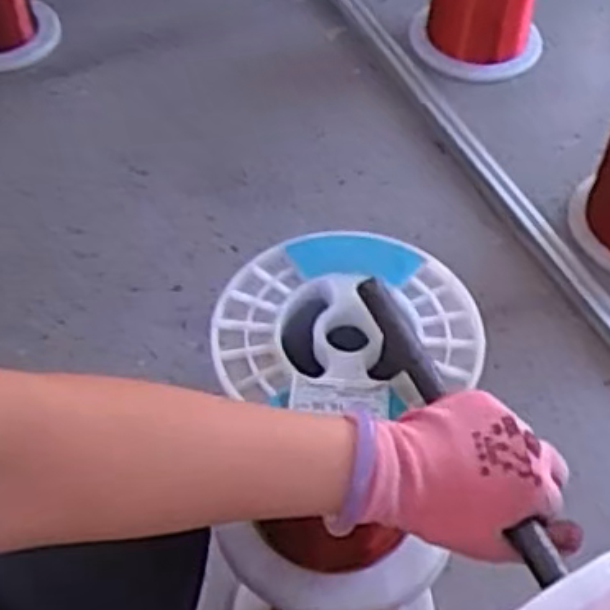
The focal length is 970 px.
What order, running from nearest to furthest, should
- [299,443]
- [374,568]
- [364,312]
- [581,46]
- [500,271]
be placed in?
1. [299,443]
2. [364,312]
3. [374,568]
4. [500,271]
5. [581,46]

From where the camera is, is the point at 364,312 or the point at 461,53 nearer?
the point at 364,312

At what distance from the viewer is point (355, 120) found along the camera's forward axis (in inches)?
54.73

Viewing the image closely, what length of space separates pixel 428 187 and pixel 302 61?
1.012ft

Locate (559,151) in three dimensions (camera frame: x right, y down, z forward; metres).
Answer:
(0.374, -0.224, 1.396)

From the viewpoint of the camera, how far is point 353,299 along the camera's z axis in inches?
24.86

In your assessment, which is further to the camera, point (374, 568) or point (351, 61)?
point (351, 61)

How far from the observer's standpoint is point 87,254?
1237mm

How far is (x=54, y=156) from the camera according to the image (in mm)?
1356

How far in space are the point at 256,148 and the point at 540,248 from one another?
418mm

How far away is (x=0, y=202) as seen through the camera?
1.295 metres

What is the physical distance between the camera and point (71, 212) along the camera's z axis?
1.279 m

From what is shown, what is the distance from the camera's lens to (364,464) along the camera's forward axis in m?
0.505

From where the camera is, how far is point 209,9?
152.1cm

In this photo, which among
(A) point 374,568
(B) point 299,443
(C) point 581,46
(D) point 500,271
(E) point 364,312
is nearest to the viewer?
(B) point 299,443

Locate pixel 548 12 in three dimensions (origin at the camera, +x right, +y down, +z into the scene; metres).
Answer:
(0.422, -0.508, 1.636)

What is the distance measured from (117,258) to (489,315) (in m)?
0.467

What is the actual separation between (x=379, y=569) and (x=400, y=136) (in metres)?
0.774

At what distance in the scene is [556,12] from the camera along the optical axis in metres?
1.630

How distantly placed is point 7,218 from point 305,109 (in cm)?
43.9

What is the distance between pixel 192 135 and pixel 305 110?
0.551 feet

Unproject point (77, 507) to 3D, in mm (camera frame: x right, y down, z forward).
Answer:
(-96, 85, 430)

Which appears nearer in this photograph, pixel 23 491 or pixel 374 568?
pixel 23 491
